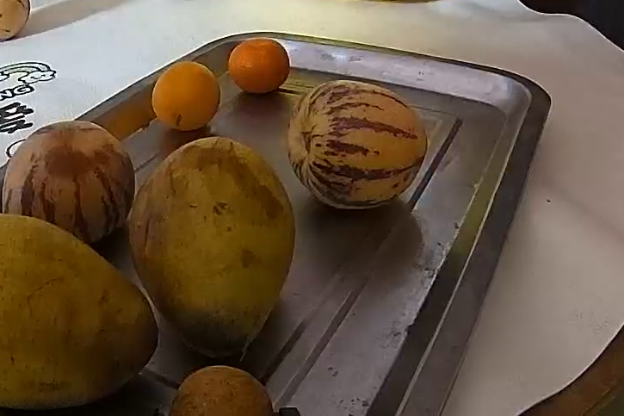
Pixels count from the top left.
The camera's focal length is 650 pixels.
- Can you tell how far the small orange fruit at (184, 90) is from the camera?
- Around 29.7 cm.
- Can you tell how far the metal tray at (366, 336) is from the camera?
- Around 20.0 cm.
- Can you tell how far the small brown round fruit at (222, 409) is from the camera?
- Around 13.5 cm.
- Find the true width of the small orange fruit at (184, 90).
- The small orange fruit at (184, 90): about 3.2 cm.
